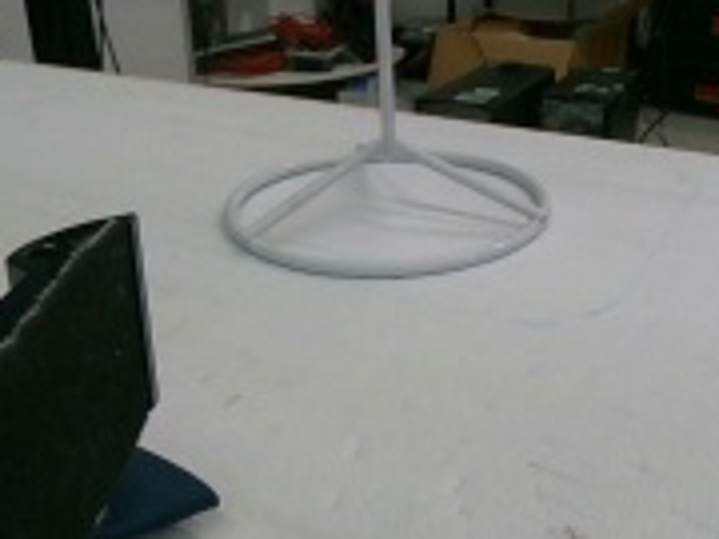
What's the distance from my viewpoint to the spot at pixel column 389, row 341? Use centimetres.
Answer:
27.0 centimeters.
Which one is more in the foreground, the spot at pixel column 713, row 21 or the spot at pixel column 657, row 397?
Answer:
The spot at pixel column 657, row 397.
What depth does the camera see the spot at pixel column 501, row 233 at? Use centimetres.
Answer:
34.3 centimeters.
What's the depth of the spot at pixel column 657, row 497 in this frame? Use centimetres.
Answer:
19.7 centimeters.
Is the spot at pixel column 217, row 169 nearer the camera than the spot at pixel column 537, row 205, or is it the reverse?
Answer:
The spot at pixel column 537, row 205.
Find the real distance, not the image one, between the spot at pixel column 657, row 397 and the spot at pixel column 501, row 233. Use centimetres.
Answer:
12.2 centimeters.
